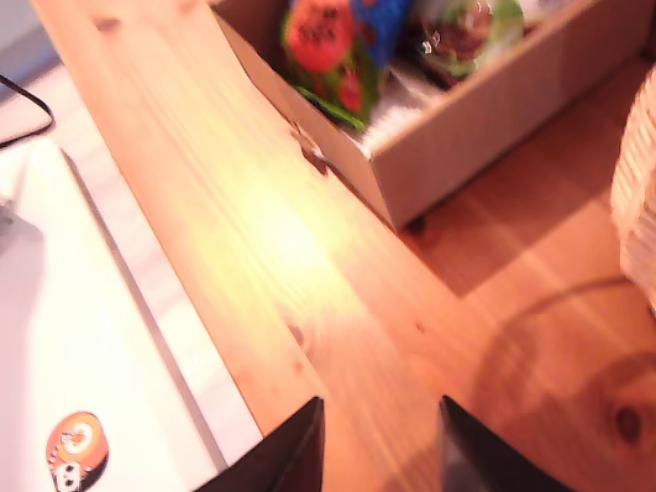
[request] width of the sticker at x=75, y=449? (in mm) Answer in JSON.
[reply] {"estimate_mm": 37}
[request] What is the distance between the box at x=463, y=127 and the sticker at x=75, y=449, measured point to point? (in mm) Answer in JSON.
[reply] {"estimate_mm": 284}
